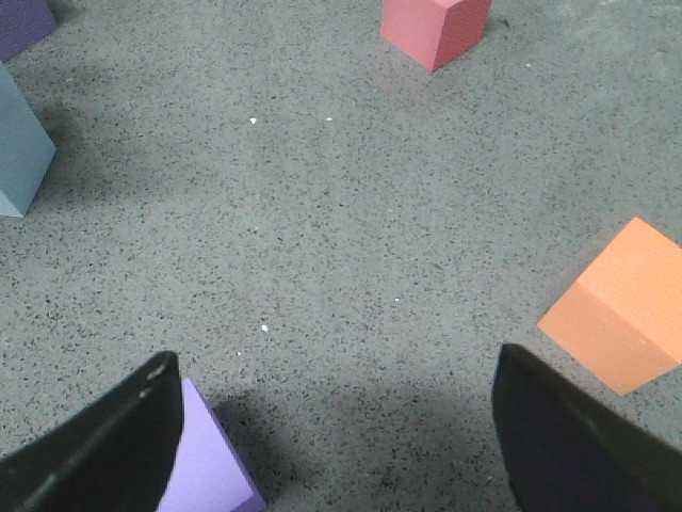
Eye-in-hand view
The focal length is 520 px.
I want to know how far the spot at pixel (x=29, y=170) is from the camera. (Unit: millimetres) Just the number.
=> 350
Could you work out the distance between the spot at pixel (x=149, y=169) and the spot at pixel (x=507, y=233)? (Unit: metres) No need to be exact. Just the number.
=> 0.25
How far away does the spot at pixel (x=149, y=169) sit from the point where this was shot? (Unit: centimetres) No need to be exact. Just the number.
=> 37
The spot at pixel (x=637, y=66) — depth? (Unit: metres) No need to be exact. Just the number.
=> 0.45
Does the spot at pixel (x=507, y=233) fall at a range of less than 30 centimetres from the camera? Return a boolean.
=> false
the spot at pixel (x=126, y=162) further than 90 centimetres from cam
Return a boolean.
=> false
